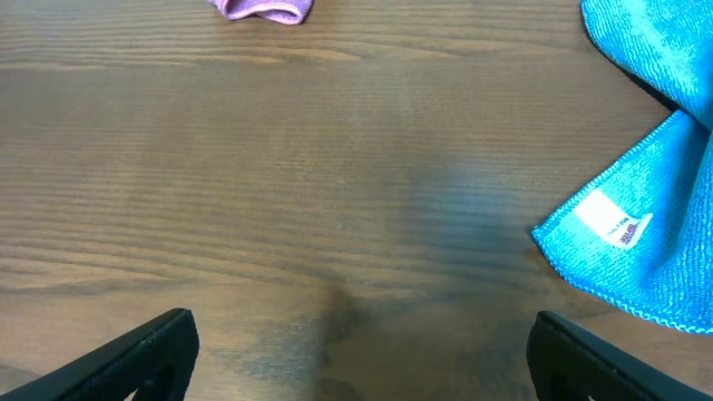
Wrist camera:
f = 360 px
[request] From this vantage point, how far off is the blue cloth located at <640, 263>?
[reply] 18.3 cm
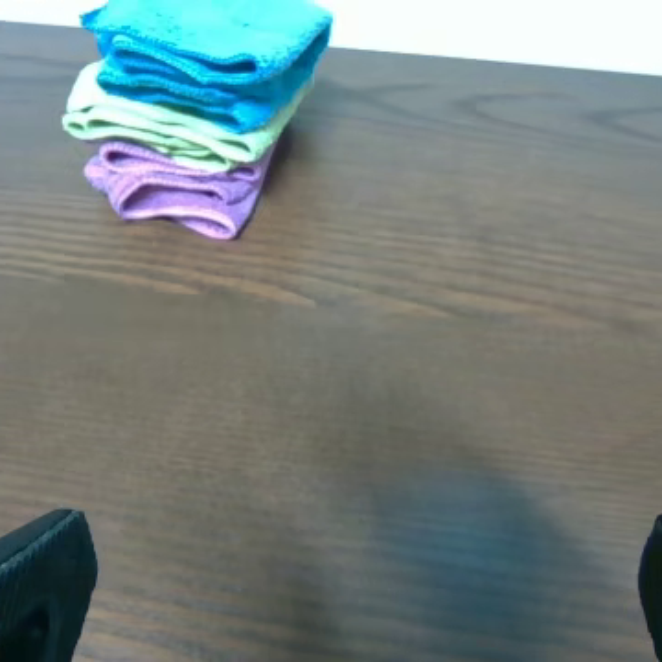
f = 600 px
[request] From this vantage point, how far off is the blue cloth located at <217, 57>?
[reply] 31.1 cm
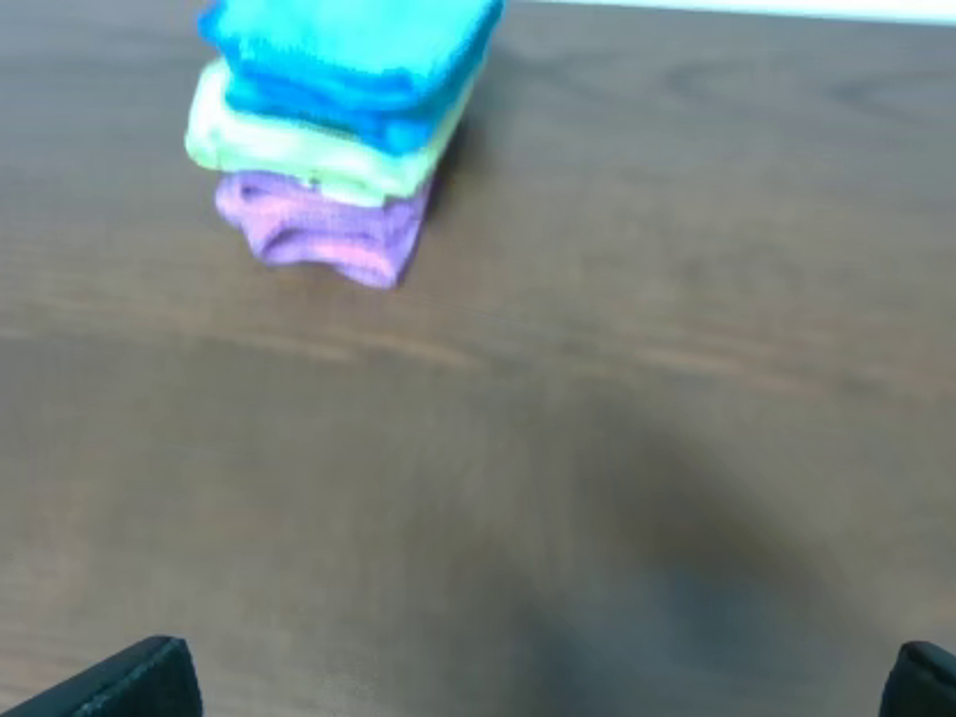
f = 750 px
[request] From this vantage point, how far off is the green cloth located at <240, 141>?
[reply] 34.9 cm
